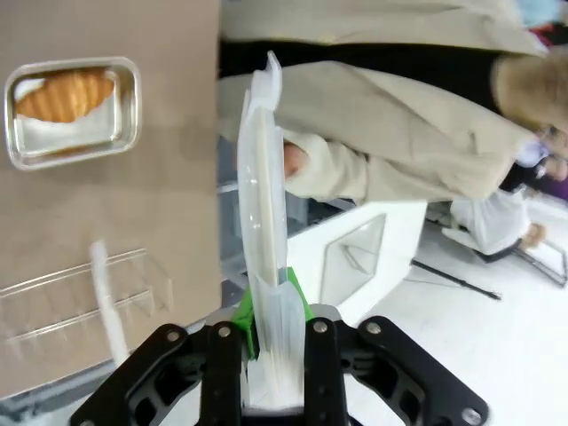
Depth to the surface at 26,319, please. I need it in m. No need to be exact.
I'd estimate 0.37 m.

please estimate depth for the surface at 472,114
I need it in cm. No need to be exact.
It's roughly 39 cm from the lens.

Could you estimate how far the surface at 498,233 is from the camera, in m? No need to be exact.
Depth: 2.35 m.

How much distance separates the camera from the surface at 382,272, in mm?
Approximately 1366 mm.

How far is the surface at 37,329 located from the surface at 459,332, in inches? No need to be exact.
Roughly 89 in.

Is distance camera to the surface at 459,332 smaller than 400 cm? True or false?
True

